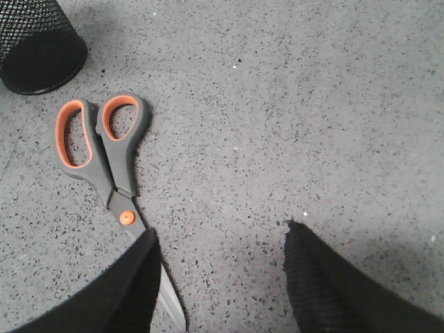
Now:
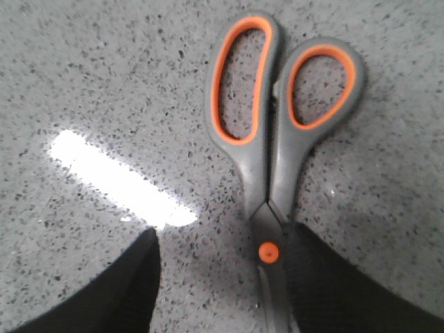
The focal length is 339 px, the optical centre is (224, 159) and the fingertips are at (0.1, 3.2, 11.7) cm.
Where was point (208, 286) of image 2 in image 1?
[97, 268]
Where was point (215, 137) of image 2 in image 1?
[67, 169]
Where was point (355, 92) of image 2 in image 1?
[141, 110]
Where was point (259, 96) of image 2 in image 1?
[87, 135]
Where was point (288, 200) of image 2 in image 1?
[128, 182]
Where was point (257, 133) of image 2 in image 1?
[93, 154]
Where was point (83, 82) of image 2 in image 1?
out of view
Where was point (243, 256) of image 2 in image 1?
[115, 235]
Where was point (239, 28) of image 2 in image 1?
[65, 110]
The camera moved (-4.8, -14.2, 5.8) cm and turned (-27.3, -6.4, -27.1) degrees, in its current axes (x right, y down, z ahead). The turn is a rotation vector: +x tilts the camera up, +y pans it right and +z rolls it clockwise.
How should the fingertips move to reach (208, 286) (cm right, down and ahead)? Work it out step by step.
In image 1: (97, 268)
Lens distortion: small
Without the rotation = (97, 268) rotated by (27.3, 6.4, 27.1) degrees = (141, 48)
Shift in y = 48 - 286 = -238 px
Pixels from centre = 48 - 159 = -111 px
Depth = (focal length * move down - pixels from centre * move ahead) / shift = (339 * (-14.2) - (-111) * 5.8) / (-238) = (-4813.8 - (-643.8)) / (-238) = -4170 / (-238) = 17.5 cm
Right of the camera = (x - centre x) * depth / focal length = (208 - 224) * 17.5 / 339 = -0.8 cm
Down from the camera = (y - centre y) * depth / focal length = (286 - 159) * 17.5 / 339 = 6.6 cm
Offset = (right, down, depth) - fingertips = (-0.8, 6.6, 17.5) - (0.1, 3.2, 11.7) = (-0.9, 3.4, 5.8) cm
Is that point where the fingertips would close? no
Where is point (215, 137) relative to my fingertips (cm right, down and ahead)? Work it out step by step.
In image 1: (67, 169)
Lens distortion: small
Without the rotation = (67, 169) rotated by (27.3, 6.4, 27.1) degrees = (144, -70)
Shift in y = -70 - 137 = -207 px
Pixels from centre = -70 - 159 = -229 px
Depth = (focal length * move down - pixels from centre * move ahead) / shift = (339 * (-14.2) - (-229) * 5.8) / (-207) = (-4813.8 - (-1328.2)) / (-207) = -3485.6 / (-207) = 16.8 cm
Right of the camera = (x - centre x) * depth / focal length = (215 - 224) * 16.8 / 339 = -0.4 cm
Down from the camera = (y - centre y) * depth / focal length = (137 - 159) * 16.8 / 339 = -1.1 cm
Offset = (right, down, depth) - fingertips = (-0.4, -1.1, 16.8) - (0.1, 3.2, 11.7) = (-0.5, -4.3, 5.1) cm
Is that point where the fingertips would close? no
